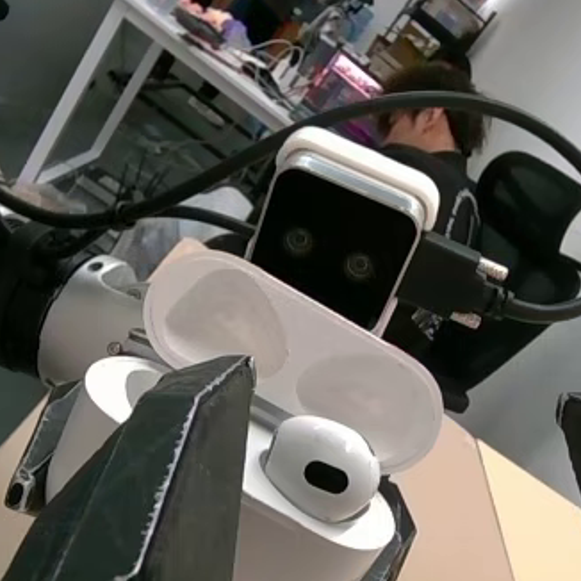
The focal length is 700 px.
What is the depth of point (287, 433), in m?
0.140
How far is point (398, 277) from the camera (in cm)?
19.0
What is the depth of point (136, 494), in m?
0.063
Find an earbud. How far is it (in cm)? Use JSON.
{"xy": [319, 462], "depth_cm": 13.9}
